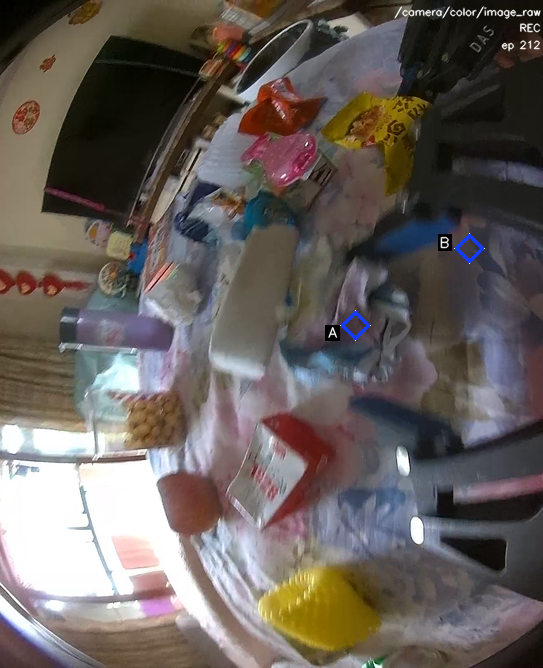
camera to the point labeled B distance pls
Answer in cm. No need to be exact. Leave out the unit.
10
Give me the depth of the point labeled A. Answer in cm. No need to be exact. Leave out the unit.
11
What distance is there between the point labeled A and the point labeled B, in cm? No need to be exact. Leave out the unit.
7
